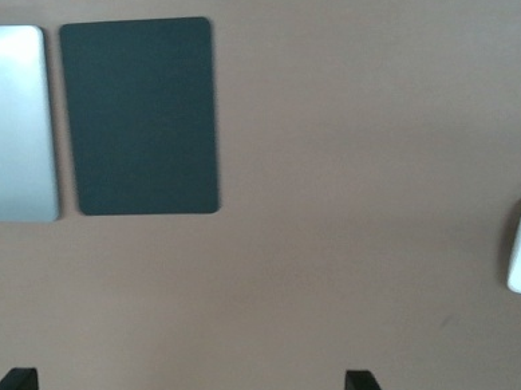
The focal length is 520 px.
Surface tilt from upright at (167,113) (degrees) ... 90 deg
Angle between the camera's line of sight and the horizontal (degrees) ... 76 deg
